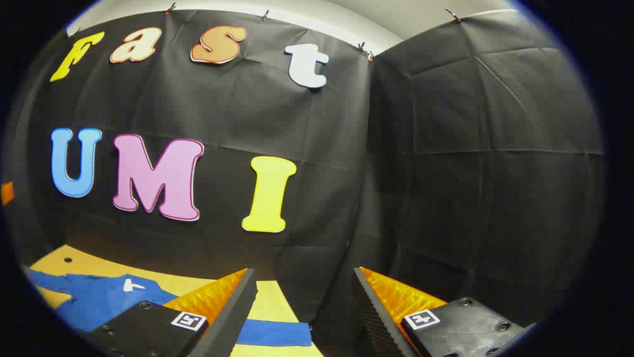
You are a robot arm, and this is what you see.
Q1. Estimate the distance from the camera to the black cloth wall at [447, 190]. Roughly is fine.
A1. about 0.54 meters

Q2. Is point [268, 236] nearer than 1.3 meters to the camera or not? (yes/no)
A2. yes

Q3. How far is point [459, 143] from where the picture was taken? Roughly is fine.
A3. about 0.51 meters

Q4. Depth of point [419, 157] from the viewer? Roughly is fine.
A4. about 0.65 meters

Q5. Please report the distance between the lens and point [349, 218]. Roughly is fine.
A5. about 0.90 meters

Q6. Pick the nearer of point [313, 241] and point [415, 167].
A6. point [415, 167]

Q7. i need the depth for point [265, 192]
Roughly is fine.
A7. about 0.73 meters

